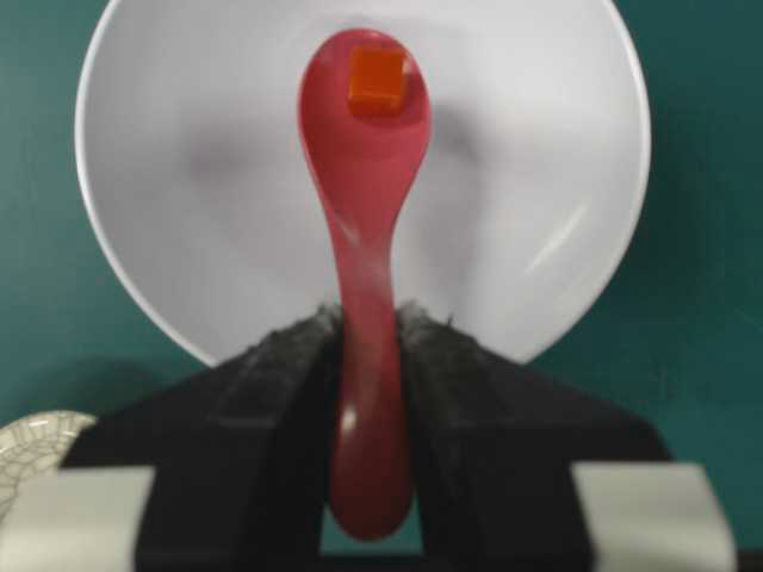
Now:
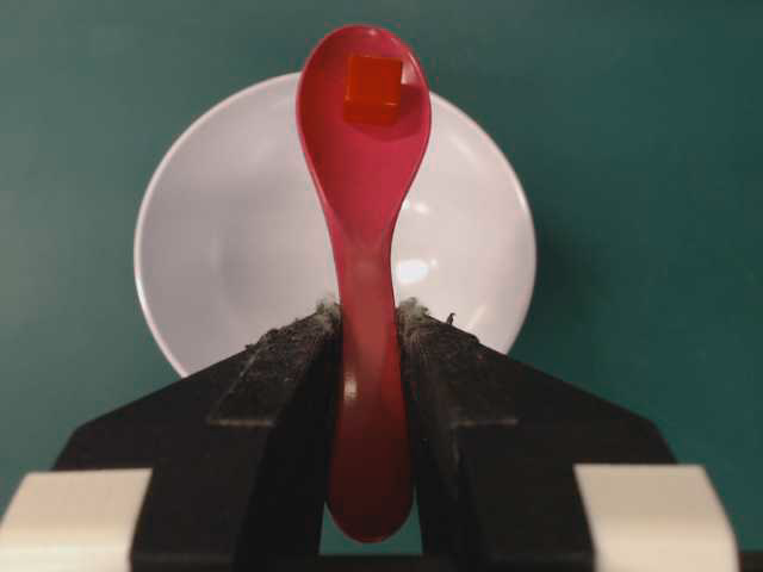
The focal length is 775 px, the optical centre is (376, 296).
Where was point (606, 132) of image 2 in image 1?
out of view
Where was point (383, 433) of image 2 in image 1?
moved
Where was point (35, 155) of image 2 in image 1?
out of view
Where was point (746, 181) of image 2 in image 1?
out of view
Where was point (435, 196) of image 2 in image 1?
[498, 51]
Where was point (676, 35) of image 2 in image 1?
out of view
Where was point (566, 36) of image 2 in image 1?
out of view
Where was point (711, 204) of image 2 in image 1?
out of view
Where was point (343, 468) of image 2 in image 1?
moved
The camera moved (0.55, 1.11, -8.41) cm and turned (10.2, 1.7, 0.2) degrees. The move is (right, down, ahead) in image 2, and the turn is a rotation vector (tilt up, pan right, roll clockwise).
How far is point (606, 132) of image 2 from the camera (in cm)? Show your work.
Same point in image 1: out of view, so can't triangulate
Estimated depth ≈ 39.5 cm
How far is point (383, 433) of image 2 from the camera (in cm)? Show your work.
Same point in image 1: it moved, so can't triangulate
Estimated depth ≈ 15.2 cm
